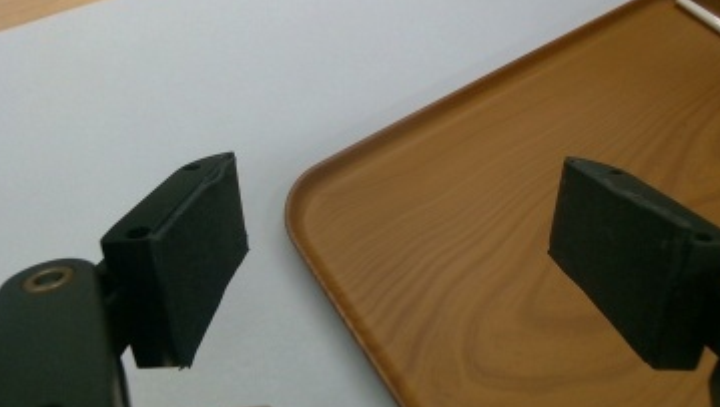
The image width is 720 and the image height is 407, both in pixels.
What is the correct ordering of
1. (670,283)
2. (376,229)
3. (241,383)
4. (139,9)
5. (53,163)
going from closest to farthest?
1. (670,283)
2. (241,383)
3. (376,229)
4. (53,163)
5. (139,9)

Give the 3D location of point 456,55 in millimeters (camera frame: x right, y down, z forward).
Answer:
(68, -105, 304)

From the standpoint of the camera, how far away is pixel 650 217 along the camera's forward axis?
76 millimetres

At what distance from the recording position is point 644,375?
193mm

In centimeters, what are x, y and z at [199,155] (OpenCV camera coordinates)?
(-9.4, -2.8, 25.6)

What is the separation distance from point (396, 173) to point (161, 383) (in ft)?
0.506

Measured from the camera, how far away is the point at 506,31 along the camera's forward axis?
31.8cm

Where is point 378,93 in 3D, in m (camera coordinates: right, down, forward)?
(0.012, -0.072, 0.284)

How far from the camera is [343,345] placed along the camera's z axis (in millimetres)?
201

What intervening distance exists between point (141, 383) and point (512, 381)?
0.162m

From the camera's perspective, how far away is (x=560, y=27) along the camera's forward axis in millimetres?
322

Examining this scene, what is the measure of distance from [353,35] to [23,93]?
221mm

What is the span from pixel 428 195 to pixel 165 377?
6.10 inches

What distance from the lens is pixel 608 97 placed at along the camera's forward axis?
28.1 cm

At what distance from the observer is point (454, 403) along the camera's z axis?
188 millimetres

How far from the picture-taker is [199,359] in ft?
0.649

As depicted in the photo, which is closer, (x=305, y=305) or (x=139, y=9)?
(x=305, y=305)

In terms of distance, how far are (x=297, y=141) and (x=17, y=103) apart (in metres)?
0.181

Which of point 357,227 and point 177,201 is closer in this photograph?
point 177,201

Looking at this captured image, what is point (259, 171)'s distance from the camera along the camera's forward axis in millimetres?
251

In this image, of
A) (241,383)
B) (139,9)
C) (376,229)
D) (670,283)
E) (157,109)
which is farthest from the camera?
(139,9)

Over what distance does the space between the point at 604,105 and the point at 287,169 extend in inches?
8.14

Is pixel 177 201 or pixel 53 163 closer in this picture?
pixel 177 201
